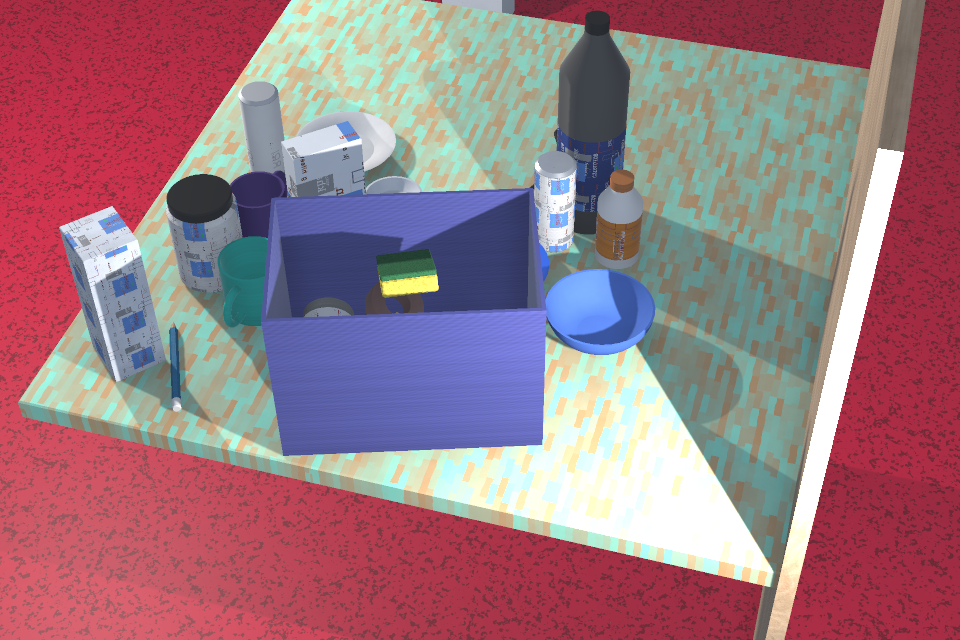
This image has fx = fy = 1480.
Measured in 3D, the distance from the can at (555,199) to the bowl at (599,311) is 0.5 ft.
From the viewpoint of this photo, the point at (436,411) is 5.5 ft away.
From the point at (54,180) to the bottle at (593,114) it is 6.6 ft.
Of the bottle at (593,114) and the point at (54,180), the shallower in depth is the bottle at (593,114).
